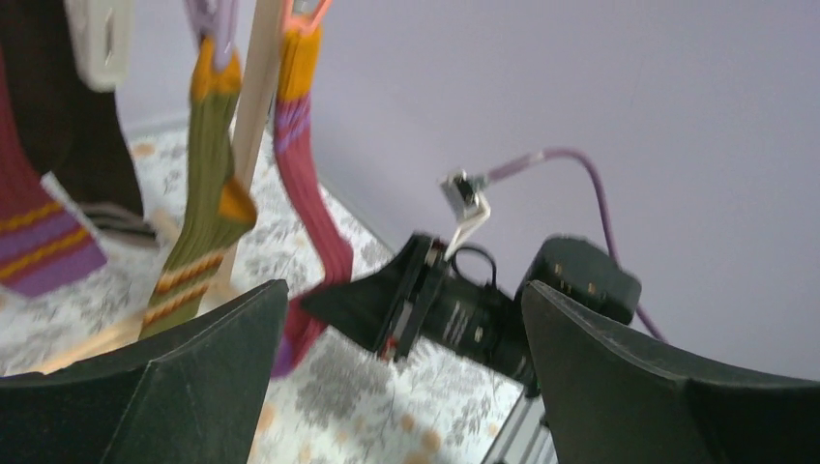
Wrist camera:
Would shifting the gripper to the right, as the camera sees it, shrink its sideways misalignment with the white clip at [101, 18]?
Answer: No.
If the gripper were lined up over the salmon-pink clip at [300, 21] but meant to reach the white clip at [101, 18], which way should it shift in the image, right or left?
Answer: Left.
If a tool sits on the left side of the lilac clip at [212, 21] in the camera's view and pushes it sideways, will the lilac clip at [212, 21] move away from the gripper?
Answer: No.
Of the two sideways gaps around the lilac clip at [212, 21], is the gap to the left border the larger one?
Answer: No.
